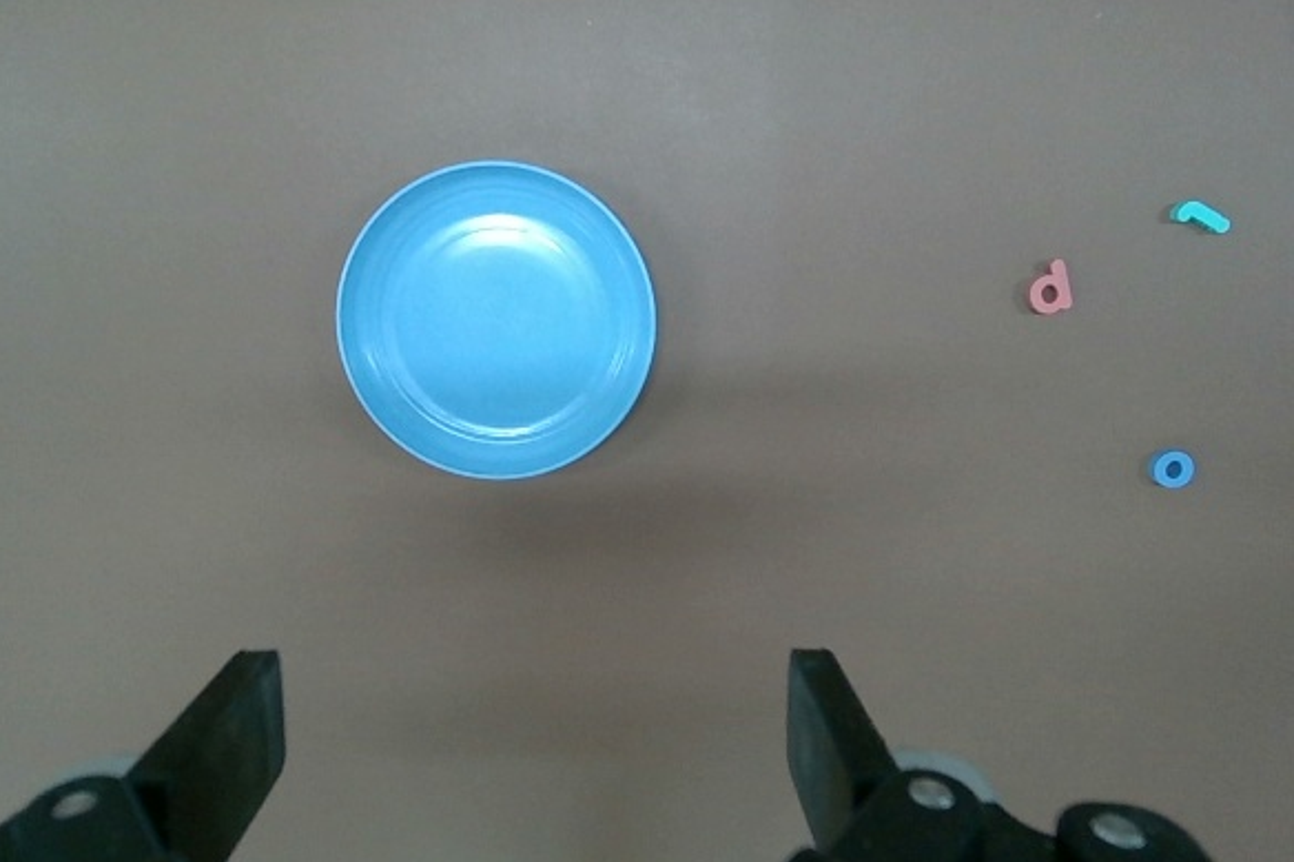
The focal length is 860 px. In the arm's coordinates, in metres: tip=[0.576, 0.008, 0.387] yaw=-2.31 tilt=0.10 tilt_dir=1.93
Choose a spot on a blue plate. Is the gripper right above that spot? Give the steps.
Blue plate: pixel (495, 315)
Where the gripper would land: (602, 337)
Error right in the picture ≈ -0.067 m
Error up in the picture ≈ 0.014 m
Picture right, in the arm's axes = (cos(yaw), sin(yaw)) = (cos(-2.31), sin(-2.31)) = (-0.674, -0.739)
Picture up, in the arm's axes = (-sin(yaw), cos(yaw)) = (0.739, -0.674)
Move = error right * picture right + error up * picture up = -0.067 * (-0.674, -0.739) + 0.014 * (0.739, -0.674) = (0.056, 0.040) m
Goal = tip + move = (0.576, 0.008) + (0.056, 0.040) = (0.632, 0.048) m
Distance to move = sqrt(0.056^2 + 0.040^2) = 0.069 m
Lined up (within 0.02 m)? 0.069 >= 0.02, so no
